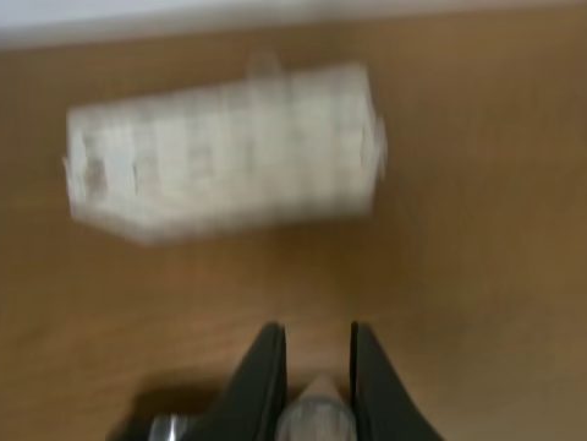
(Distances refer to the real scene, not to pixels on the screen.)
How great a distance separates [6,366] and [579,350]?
1.402 feet

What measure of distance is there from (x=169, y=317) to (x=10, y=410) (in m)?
0.127

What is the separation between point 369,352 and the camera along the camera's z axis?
8.2cm

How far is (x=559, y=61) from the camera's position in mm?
361

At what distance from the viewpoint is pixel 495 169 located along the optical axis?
0.332 metres

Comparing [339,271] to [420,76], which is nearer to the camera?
[339,271]

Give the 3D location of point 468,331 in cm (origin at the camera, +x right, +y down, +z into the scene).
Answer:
(13.3, 8.4, 29.1)

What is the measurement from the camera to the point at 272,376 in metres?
0.082

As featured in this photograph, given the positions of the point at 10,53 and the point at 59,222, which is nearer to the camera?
the point at 59,222

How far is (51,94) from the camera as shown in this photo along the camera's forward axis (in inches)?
15.11

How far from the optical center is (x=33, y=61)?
39.6 cm

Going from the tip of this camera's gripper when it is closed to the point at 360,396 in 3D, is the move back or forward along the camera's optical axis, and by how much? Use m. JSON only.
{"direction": "back", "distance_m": 0.026}

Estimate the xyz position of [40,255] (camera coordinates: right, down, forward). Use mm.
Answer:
(-204, 28, 335)

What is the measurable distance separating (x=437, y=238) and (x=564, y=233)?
0.343ft

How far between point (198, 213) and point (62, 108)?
169 mm

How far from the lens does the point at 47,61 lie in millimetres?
395

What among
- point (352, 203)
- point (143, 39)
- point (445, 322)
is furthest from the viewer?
point (143, 39)

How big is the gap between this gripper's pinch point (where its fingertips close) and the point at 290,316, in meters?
0.213

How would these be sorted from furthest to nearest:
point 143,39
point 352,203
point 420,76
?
1. point 143,39
2. point 420,76
3. point 352,203

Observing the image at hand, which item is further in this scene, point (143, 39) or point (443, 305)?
point (143, 39)

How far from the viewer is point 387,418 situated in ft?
0.201

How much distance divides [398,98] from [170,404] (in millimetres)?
313

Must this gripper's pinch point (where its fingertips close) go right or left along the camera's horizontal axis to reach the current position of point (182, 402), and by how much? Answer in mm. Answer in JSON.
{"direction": "left", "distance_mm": 87}

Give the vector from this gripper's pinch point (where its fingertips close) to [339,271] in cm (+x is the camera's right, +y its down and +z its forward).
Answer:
(2.9, 1.0, 21.7)

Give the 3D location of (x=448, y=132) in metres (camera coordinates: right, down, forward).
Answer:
(0.137, -0.078, 0.346)

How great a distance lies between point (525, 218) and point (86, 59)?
1.389ft

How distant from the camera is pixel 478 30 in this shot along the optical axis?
0.378m
